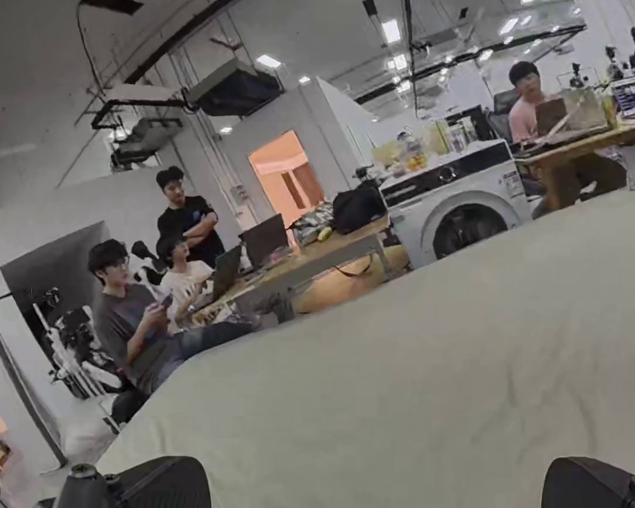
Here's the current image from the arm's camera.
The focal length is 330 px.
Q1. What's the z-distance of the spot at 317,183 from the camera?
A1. around 6.431 metres

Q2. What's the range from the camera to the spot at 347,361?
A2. around 0.727 metres

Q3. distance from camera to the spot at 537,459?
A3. around 0.264 metres

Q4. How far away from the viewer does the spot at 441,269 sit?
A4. around 0.993 metres

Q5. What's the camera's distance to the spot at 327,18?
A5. around 6.763 metres

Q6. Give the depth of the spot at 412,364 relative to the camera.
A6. around 0.583 metres

